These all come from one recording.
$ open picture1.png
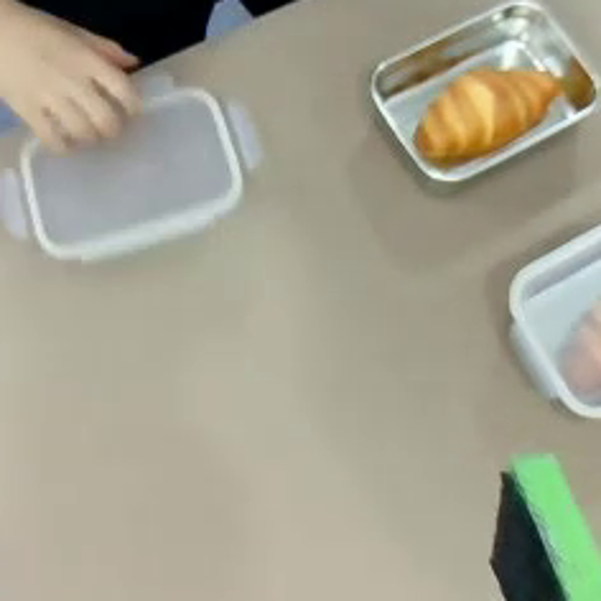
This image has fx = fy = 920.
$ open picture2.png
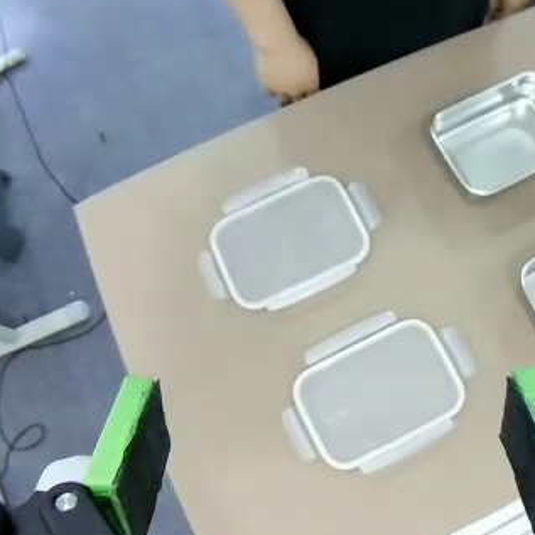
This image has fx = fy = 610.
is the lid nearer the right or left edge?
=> Right.
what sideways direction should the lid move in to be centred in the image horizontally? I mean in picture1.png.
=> Right.
